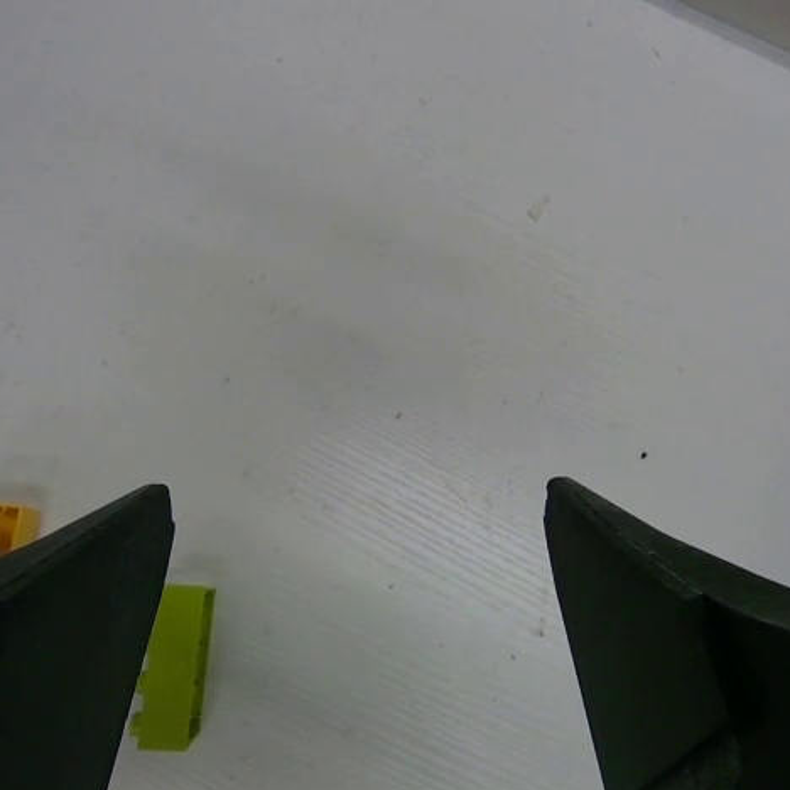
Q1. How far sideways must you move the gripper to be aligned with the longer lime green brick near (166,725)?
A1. Left 80 mm.

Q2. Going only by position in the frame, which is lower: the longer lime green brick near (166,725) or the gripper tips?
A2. The longer lime green brick near (166,725).

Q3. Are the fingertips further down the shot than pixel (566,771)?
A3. No.

